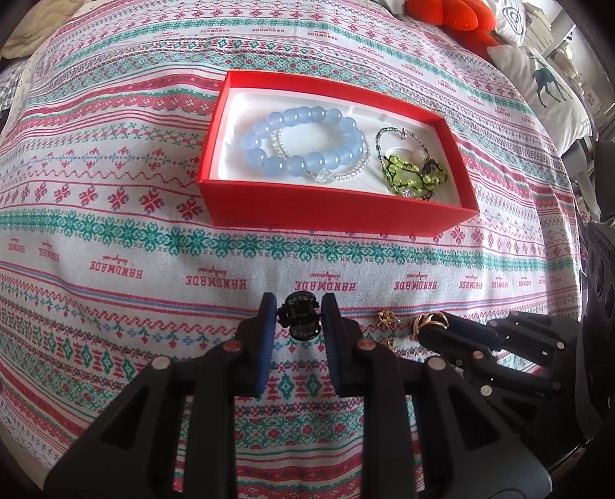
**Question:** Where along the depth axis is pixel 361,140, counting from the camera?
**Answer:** 0.143 m

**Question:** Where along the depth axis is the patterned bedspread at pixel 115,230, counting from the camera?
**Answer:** 0.122 m

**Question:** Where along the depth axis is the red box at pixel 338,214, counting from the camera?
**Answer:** 0.134 m

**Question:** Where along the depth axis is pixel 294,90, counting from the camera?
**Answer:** 0.141 m

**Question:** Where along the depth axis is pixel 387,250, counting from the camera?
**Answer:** 0.161 m

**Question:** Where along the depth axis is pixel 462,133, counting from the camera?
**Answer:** 0.230 m

